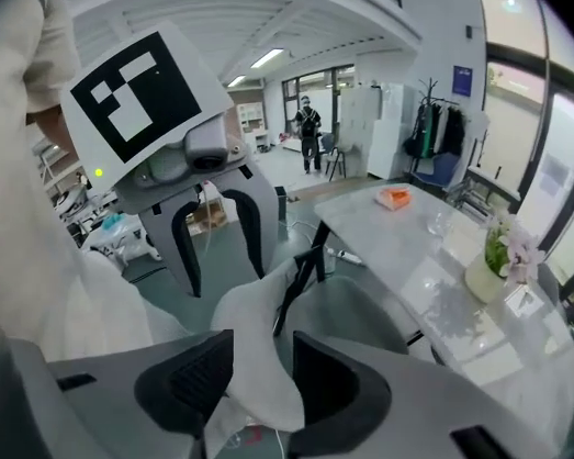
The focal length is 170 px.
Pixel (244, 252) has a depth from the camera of 1.49m.
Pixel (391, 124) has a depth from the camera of 2.37m.
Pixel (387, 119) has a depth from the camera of 2.39m.
